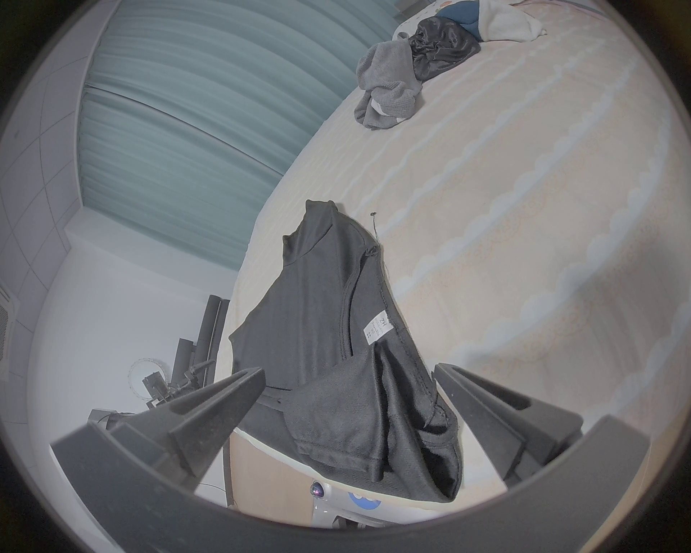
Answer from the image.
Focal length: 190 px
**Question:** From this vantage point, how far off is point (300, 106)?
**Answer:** About 1021 millimeters.

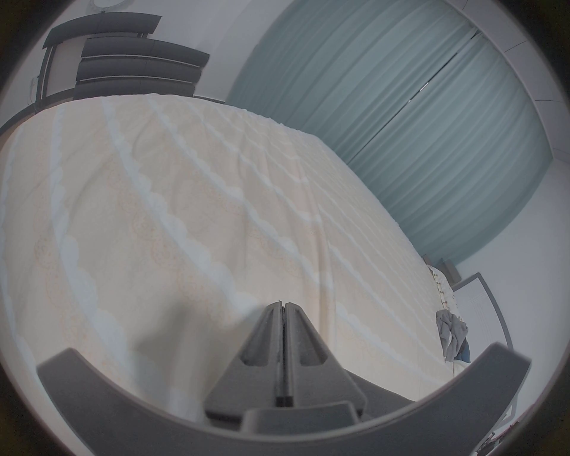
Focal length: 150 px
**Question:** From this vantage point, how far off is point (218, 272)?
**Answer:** About 107 millimeters.

